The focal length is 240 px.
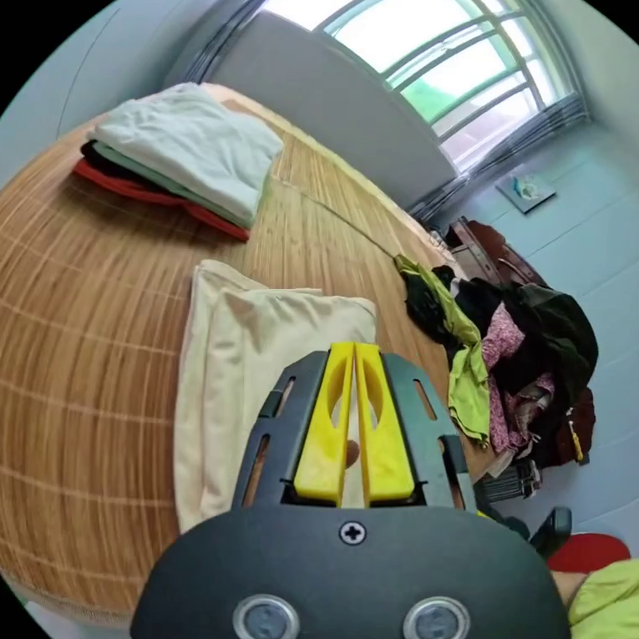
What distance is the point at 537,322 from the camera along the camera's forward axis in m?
0.642

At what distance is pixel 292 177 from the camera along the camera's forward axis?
631mm

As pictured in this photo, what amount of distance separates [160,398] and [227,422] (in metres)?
0.068

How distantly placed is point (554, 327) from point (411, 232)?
3.186ft

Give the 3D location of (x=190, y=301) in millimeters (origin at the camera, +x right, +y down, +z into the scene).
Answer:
(-151, -23, 258)

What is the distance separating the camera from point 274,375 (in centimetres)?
25.4

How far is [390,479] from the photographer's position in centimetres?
5.6

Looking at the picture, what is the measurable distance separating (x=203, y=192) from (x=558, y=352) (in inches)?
42.19

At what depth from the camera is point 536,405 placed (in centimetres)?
59.8

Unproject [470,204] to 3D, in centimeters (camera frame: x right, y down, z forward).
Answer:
(159.7, -132.9, 210.5)

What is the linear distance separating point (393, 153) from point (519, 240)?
4.631 feet

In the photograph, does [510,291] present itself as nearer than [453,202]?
Yes

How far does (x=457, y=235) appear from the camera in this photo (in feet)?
6.500

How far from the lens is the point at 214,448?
0.557 feet

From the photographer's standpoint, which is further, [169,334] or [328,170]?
[328,170]

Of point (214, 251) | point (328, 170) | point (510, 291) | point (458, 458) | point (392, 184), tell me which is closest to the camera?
point (458, 458)

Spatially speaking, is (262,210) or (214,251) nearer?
(214,251)

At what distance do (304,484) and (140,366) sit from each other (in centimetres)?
20.9

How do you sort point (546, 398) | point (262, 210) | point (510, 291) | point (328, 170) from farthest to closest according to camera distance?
point (328, 170) → point (510, 291) → point (546, 398) → point (262, 210)

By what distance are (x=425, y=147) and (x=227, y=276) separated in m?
2.410

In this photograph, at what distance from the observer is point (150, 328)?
0.692ft

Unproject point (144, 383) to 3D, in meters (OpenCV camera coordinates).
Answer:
(-0.162, 0.052, 0.180)

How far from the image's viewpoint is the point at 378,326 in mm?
487
